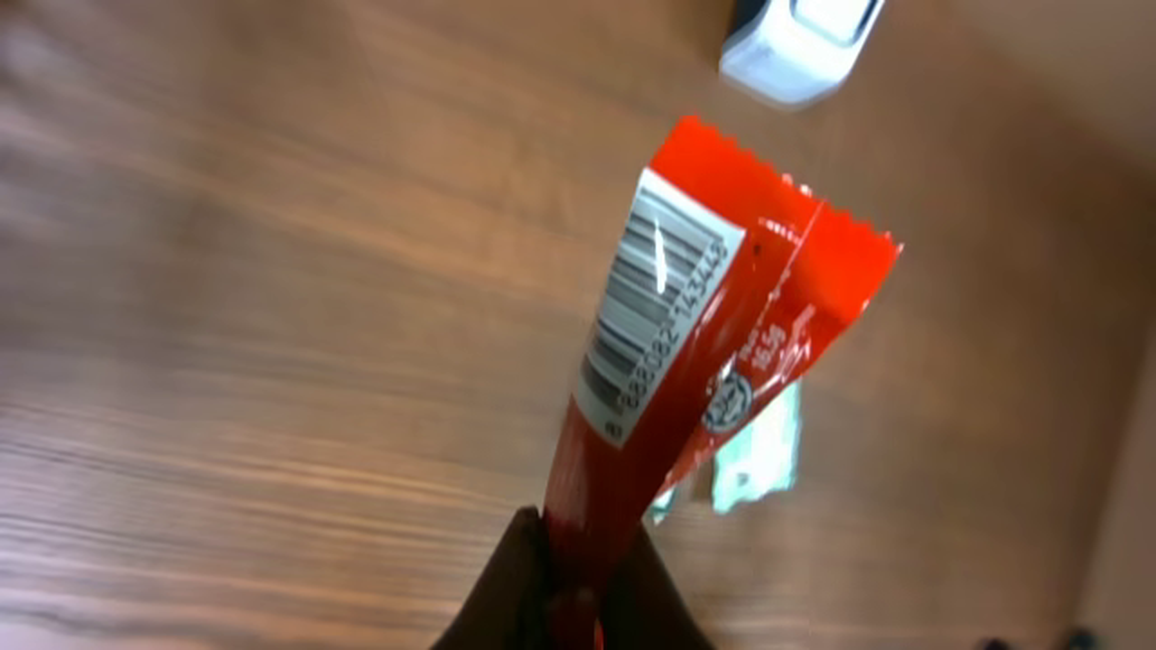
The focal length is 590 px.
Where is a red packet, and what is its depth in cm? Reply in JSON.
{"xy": [748, 269], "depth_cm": 7.1}
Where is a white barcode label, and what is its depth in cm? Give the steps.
Position in the image: (680, 242)
Edge pixels: (591, 423), (695, 201)
Size in the image = sqrt((695 - 591)^2 + (423 - 201)^2) = 245 px
True size: about 3.2 cm
Depth = focal length * true size / size in the image = 590 * 3.2 / 245 = 7.7 cm
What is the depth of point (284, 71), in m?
0.326
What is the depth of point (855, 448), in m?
0.570
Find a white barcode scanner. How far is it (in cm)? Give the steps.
Position in the image: (797, 38)
Edge pixels: (723, 54), (857, 54)
Size in the image = 857 - 723 = 134 px
True size: about 9.5 cm
Depth = focal length * true size / size in the image = 590 * 9.5 / 134 = 41.8 cm
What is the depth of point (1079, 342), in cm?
73.0
